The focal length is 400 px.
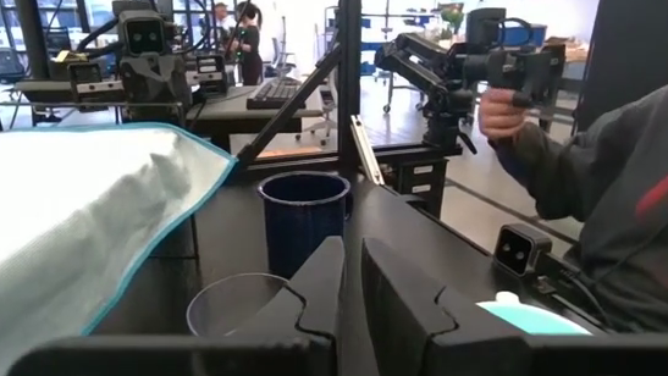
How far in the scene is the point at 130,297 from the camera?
1.282 feet

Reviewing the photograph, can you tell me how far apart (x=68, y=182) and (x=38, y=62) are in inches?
42.90

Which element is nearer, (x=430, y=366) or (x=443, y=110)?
(x=430, y=366)

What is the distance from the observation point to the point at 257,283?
27.5 cm

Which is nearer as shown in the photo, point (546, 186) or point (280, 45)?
point (546, 186)

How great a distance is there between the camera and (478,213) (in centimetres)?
295.0

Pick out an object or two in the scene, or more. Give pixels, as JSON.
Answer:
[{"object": "glass cup", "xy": [233, 307]}]

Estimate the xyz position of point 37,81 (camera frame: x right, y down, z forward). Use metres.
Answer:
(-0.840, -0.302, 1.071)

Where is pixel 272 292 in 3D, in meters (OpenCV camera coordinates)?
(-0.044, 0.074, 0.278)

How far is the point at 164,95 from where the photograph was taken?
1.501ft

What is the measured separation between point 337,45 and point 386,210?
0.35m

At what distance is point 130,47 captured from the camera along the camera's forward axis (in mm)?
482

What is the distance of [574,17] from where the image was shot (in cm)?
358.7

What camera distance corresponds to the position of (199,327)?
0.24 m

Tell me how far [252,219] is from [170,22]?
0.29 m

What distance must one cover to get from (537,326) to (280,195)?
298mm

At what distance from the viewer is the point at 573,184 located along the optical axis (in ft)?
1.94

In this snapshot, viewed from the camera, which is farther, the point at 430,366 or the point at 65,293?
the point at 65,293
